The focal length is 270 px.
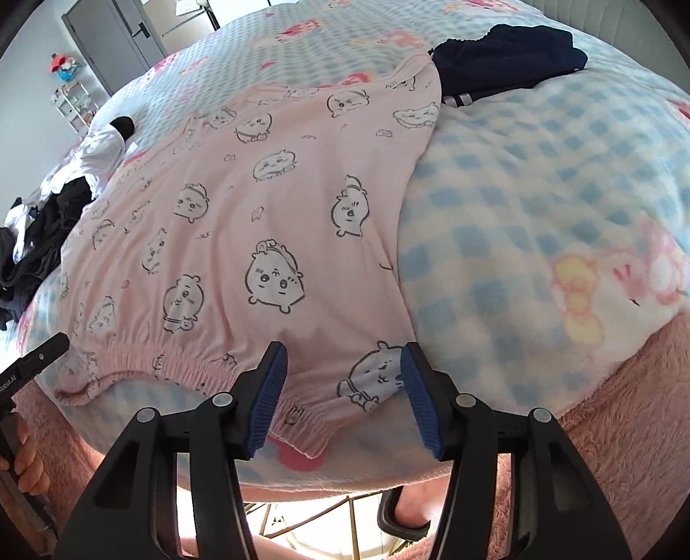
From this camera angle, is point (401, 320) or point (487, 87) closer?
point (401, 320)

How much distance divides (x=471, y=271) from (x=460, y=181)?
2.19 inches

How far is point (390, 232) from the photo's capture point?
13.7 centimetres

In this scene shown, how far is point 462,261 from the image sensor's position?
0.123 m

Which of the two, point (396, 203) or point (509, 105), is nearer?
point (396, 203)

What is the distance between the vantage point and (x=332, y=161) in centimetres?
17.8

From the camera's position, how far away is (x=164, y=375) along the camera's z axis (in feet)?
0.460

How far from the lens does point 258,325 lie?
13.9 cm

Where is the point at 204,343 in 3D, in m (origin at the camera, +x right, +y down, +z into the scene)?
(-0.084, 0.038, 0.143)

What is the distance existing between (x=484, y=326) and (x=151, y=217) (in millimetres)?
278

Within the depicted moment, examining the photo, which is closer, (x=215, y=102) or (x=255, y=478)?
(x=255, y=478)

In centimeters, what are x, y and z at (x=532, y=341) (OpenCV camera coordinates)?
(9.0, 3.0, 10.5)

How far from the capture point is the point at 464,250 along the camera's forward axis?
0.124 m

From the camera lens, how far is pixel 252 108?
276 mm

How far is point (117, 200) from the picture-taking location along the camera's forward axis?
26.8 centimetres

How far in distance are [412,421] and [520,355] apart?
0.200 ft

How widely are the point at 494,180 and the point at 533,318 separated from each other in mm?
84

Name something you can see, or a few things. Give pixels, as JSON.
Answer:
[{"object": "shelf", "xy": [71, 101]}]
